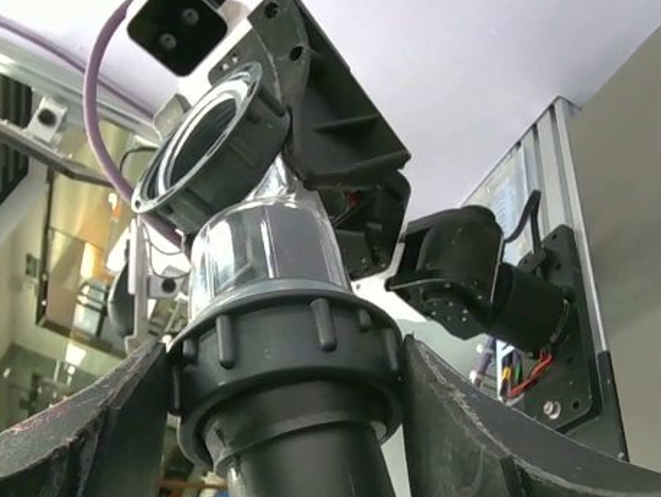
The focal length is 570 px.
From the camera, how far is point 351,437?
0.121 meters

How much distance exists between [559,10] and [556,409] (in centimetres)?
41.9

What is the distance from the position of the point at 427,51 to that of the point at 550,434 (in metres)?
0.640

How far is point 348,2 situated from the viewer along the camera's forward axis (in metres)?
0.644

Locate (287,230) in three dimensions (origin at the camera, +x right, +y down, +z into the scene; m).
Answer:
(-0.011, -0.005, 0.145)

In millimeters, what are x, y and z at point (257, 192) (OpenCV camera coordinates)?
(-23, -18, 181)

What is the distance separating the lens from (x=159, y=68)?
2.441ft

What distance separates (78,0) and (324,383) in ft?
2.408

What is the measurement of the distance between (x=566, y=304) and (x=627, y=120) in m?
0.190

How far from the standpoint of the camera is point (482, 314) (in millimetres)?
430

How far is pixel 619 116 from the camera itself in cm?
54.3

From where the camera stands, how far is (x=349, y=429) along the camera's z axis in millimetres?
122

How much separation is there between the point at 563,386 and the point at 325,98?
307 millimetres

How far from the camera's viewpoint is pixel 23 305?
4.144m

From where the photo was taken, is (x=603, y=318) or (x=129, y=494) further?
(x=603, y=318)

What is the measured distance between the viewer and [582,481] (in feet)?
0.205

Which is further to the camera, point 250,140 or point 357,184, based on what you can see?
point 357,184

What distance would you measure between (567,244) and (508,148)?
0.262 metres

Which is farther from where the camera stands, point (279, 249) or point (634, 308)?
point (634, 308)

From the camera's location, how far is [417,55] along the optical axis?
2.211ft

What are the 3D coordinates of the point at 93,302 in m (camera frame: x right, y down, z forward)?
(-1.797, 0.409, 4.177)

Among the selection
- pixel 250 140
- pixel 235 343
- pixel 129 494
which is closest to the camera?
pixel 129 494

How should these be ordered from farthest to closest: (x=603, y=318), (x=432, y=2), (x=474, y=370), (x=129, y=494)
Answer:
(x=432, y=2) > (x=474, y=370) > (x=603, y=318) > (x=129, y=494)
